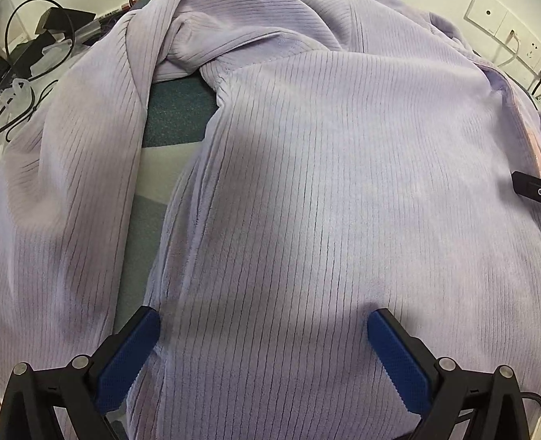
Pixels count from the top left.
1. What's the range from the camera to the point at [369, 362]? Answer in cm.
9 centimetres.
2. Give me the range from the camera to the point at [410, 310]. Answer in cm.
10 centimetres.
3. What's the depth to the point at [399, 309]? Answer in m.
0.10 metres.
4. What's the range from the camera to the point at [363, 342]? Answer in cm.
9 centimetres.
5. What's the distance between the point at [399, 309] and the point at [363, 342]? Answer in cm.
2 centimetres.
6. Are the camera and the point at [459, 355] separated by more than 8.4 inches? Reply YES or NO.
NO.
